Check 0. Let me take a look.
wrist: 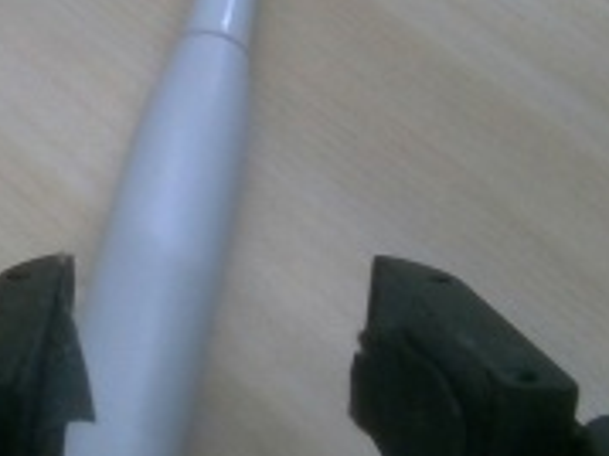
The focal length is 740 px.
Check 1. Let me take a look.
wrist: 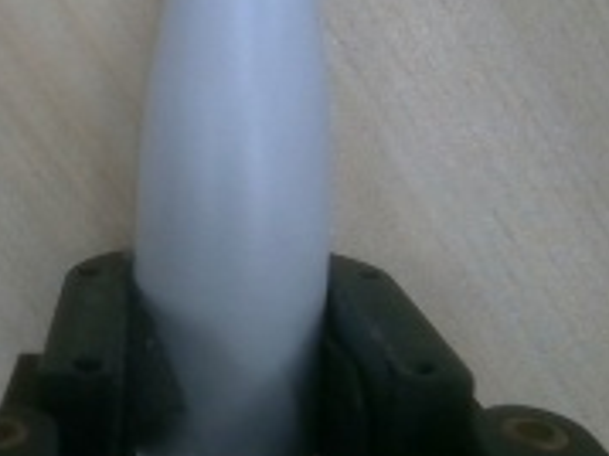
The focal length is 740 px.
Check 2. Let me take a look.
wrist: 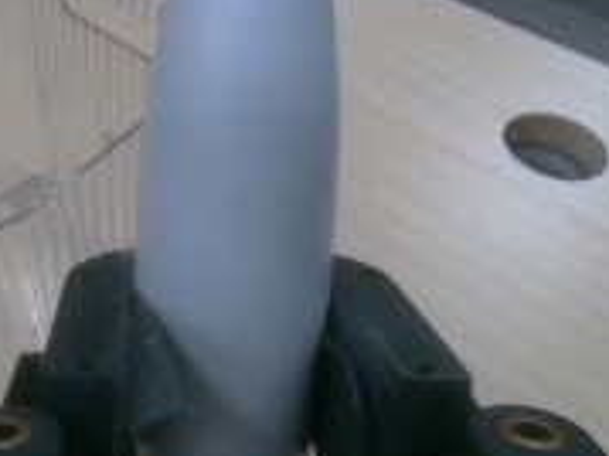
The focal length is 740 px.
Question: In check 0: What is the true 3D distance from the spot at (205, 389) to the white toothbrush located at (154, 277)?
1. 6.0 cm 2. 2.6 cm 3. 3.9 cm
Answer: 2

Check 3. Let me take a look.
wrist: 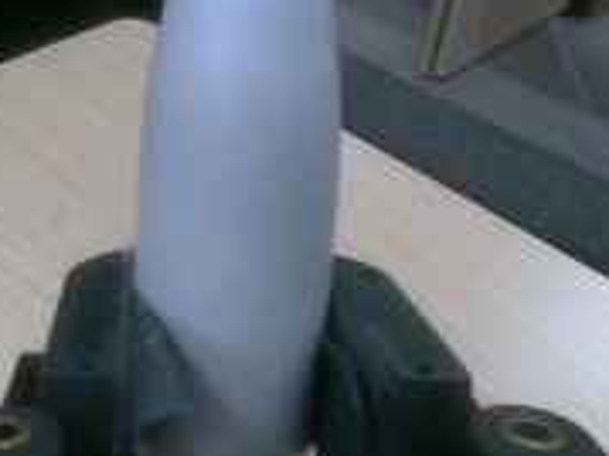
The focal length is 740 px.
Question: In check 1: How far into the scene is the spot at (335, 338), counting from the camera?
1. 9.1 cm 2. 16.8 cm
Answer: 1

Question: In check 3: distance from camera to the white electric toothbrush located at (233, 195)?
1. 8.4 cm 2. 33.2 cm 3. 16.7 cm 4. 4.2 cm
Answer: 1

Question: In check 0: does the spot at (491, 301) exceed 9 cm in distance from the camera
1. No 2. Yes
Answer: 2

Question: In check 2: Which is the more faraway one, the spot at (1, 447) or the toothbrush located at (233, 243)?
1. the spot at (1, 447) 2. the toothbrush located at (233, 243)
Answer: 2

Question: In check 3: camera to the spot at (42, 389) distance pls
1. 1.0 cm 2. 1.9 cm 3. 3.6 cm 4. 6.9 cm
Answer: 4

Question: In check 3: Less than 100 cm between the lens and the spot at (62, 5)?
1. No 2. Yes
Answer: 2

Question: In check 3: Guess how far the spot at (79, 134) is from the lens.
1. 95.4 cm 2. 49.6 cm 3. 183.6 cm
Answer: 2

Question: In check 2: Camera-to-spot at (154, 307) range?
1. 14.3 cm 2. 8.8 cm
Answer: 2

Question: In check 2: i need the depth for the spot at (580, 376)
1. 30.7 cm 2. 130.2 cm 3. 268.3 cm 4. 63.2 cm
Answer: 1

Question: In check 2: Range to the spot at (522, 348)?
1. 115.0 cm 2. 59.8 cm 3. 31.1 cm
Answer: 3

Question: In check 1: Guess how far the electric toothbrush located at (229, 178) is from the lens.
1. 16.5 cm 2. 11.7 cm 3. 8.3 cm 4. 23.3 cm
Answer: 3

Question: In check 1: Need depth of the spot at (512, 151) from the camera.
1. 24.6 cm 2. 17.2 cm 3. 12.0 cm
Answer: 3

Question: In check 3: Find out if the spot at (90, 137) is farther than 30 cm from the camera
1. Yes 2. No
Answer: 1

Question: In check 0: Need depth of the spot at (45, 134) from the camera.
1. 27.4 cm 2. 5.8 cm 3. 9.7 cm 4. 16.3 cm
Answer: 4

